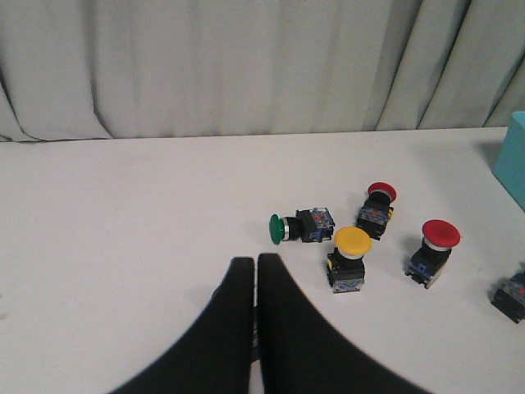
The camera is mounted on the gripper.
For the box at <509, 170> to be centred across the width of the image, it must move to the left.
the on-screen vertical direction for getting the box at <509, 170> to the yellow button at <353, 241> is down
Since the yellow button at <353, 241> won't move, the box at <509, 170> must go to the left in the image to meet it.
